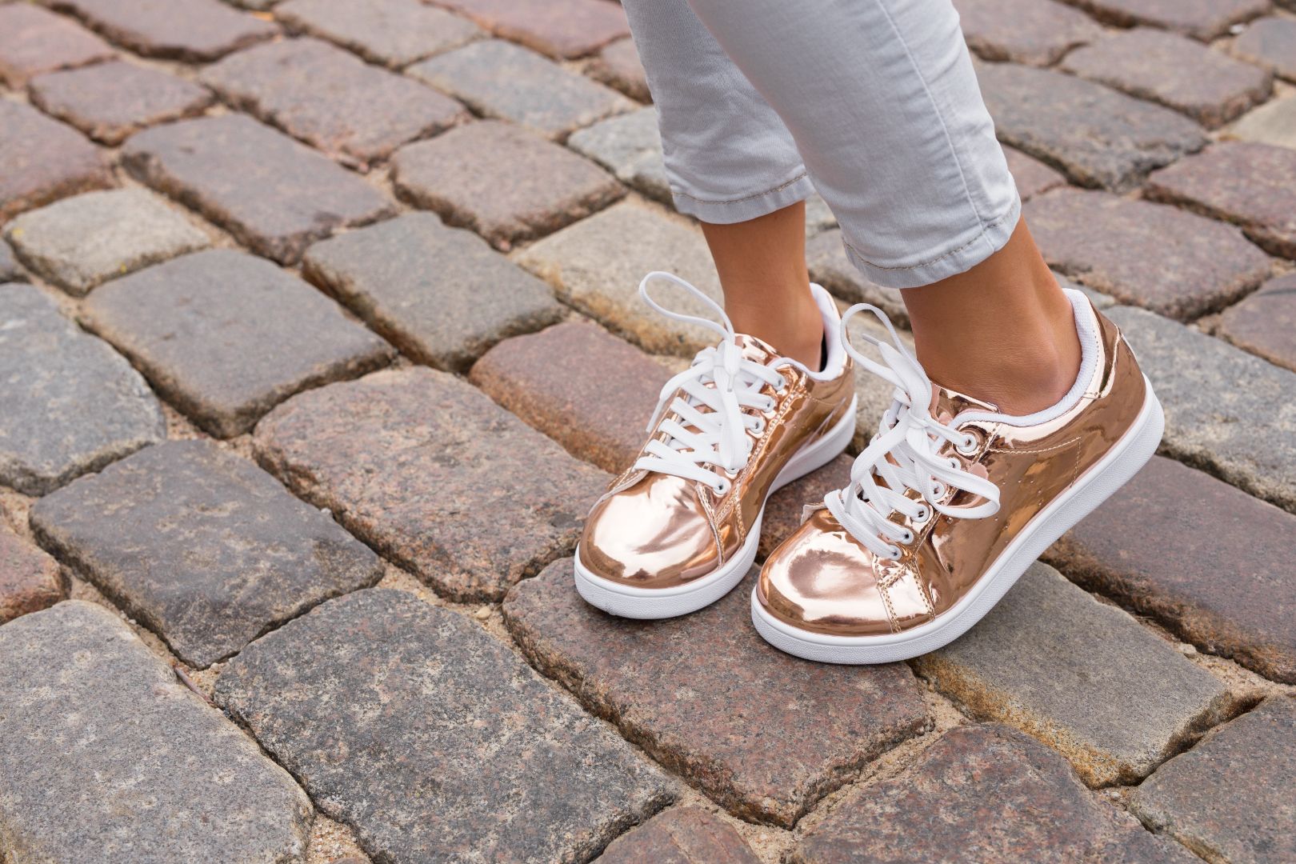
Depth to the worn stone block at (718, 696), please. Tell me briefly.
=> I'd estimate 97.4 cm.
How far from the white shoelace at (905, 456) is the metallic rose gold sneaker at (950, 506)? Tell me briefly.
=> Roughly 3.5 cm.
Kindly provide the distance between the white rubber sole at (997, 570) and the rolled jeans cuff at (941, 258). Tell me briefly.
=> Around 18.9 cm, point to point.
